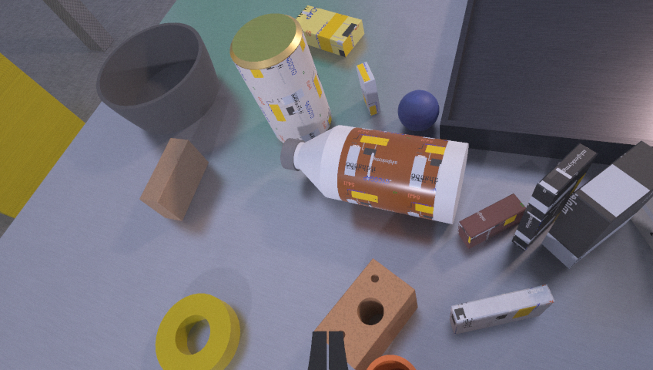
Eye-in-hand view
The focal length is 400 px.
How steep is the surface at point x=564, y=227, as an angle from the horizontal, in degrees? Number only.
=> 90
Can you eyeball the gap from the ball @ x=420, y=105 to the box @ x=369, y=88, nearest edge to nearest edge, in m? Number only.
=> 0.023
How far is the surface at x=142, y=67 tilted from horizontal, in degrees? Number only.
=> 80
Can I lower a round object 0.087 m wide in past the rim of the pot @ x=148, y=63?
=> Yes
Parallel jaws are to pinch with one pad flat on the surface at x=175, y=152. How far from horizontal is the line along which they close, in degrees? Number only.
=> 89
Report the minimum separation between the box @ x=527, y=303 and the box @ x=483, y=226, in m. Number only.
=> 0.051
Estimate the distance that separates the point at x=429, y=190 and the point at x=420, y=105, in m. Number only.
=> 0.103
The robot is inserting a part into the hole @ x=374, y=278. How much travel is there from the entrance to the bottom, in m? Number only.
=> 0.005
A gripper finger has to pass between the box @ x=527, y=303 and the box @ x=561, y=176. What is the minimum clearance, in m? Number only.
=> 0.040
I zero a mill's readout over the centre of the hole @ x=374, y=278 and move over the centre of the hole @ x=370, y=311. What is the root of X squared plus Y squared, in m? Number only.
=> 0.023
